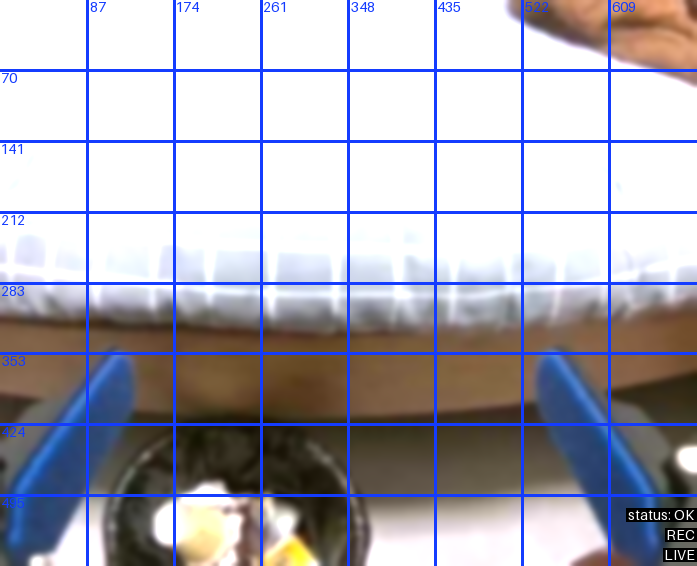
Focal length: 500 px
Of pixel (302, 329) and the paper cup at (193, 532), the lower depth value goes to pixel (302, 329).
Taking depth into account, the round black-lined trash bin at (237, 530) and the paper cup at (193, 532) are 0.068m apart.
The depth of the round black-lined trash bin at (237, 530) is 0.578m.
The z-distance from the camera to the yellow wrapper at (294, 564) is 0.606m.
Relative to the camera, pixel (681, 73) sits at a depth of 0.664m.
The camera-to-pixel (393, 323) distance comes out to 0.413m.
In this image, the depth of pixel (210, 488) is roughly 0.606m.
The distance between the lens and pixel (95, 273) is 0.375m.
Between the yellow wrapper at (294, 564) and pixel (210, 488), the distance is 0.156m.
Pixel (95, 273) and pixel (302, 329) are 0.178m apart.
